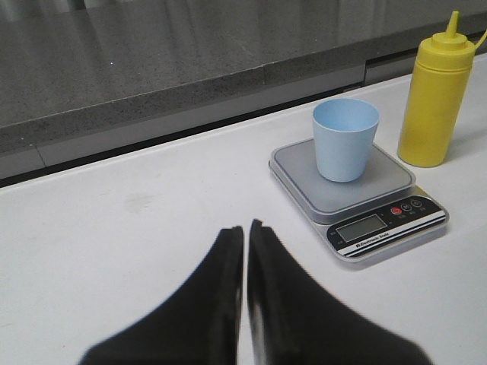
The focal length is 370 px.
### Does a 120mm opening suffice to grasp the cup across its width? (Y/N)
Y

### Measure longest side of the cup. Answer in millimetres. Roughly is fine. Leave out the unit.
100

